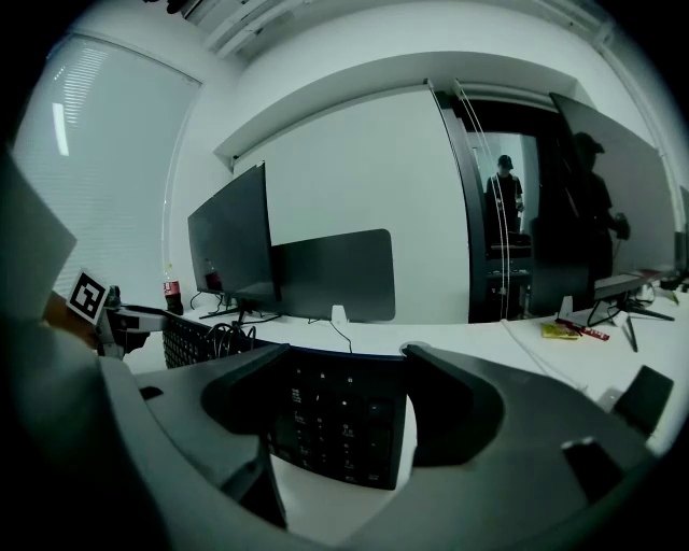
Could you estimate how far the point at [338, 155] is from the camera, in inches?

Around 24.7 in

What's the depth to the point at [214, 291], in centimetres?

Around 53.9 cm

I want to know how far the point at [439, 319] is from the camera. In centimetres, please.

Around 54.5 cm

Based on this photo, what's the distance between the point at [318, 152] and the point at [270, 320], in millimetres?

Around 751 mm

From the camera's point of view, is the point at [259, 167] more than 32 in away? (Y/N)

N

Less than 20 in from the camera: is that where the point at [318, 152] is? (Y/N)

N

